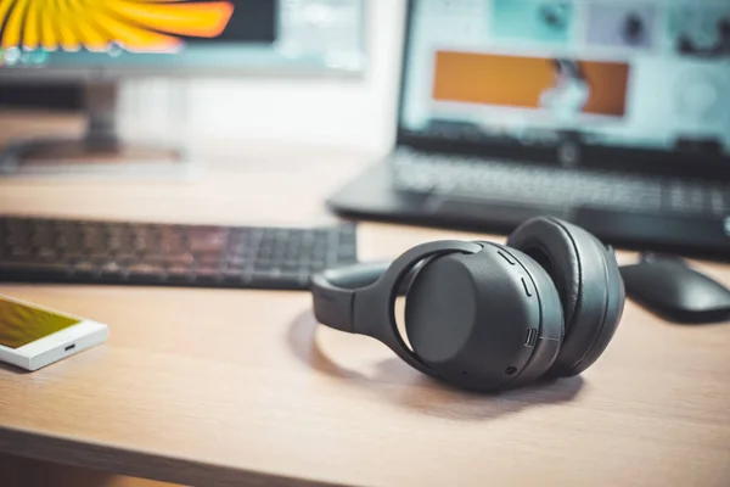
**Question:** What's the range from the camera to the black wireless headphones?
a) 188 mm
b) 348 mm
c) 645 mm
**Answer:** c

